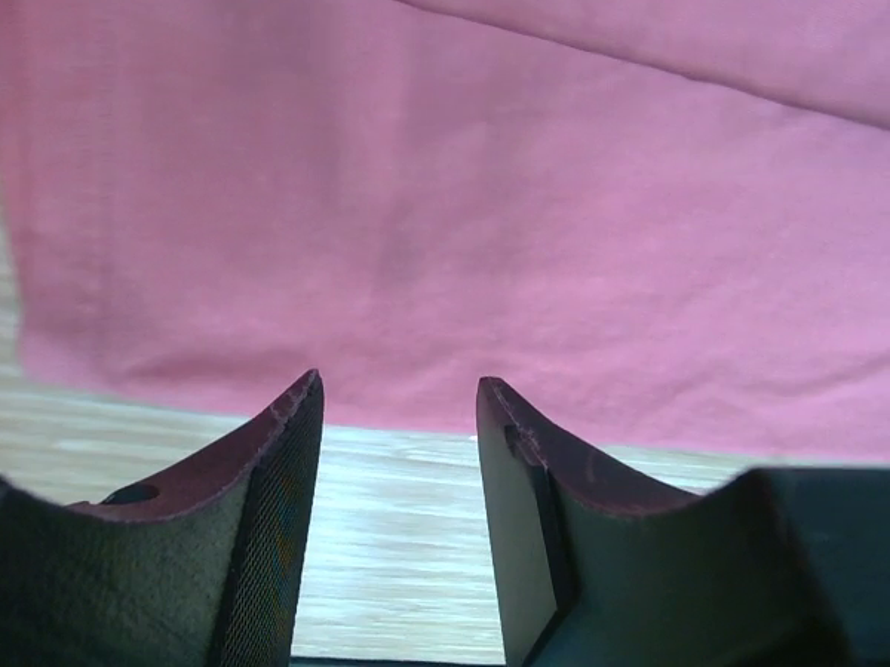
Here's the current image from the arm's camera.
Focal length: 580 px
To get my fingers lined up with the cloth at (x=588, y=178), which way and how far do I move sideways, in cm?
5.6 cm right
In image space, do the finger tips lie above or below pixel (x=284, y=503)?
above
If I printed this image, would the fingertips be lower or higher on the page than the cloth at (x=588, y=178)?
lower
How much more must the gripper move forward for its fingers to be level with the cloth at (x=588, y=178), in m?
roughly 0.062 m
